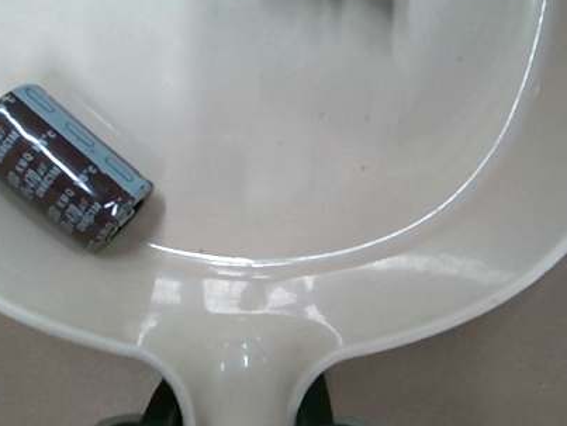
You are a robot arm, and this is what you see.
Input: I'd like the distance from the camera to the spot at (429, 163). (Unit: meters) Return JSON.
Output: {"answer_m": 0.188}
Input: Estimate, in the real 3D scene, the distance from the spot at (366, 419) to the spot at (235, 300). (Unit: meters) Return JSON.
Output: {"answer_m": 0.073}
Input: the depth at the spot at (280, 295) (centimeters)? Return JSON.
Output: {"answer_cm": 17.3}
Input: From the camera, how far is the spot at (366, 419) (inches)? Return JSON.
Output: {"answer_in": 8.0}
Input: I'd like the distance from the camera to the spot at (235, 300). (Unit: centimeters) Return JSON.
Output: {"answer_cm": 17.3}
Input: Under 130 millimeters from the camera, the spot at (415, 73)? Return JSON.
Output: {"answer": false}
